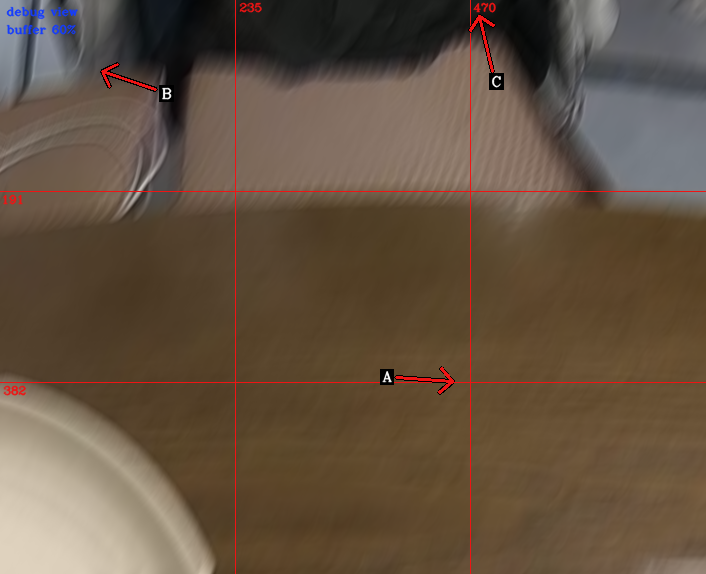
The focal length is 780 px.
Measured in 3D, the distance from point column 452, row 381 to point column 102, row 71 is 862 millimeters.
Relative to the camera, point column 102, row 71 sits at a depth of 953 millimeters.
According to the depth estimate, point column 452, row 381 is 225 millimeters from the camera.
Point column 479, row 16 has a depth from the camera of 868 millimeters.
